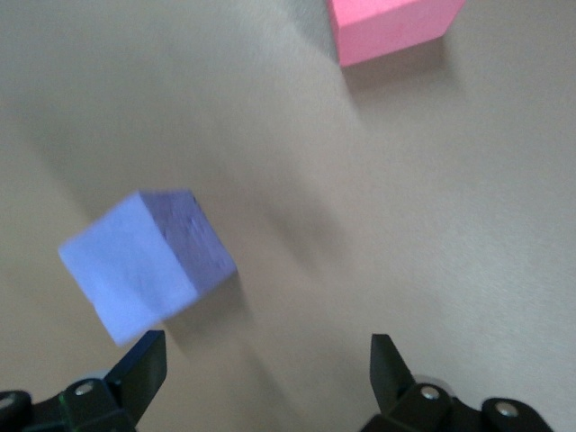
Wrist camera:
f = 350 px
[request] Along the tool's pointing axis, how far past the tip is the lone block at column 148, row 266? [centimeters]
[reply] about 1.7 centimeters
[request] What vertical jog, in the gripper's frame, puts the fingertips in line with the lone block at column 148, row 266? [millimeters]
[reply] up by 37 millimeters
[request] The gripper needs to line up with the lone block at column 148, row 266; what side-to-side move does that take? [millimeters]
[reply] left by 63 millimeters
